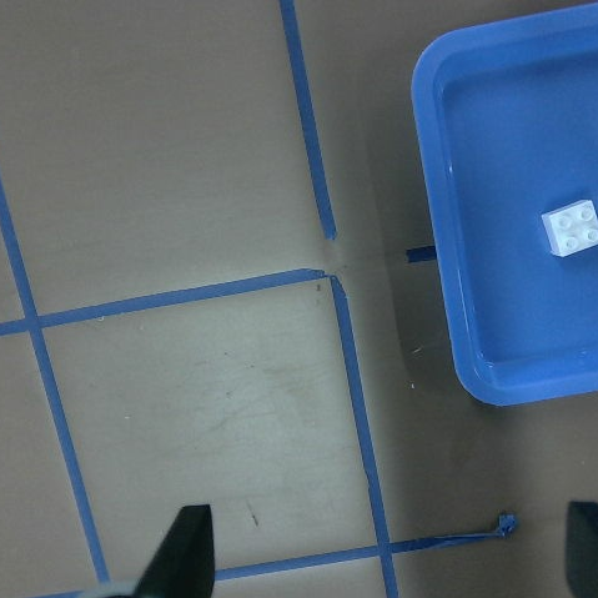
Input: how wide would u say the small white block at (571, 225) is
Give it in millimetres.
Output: roughly 35 mm
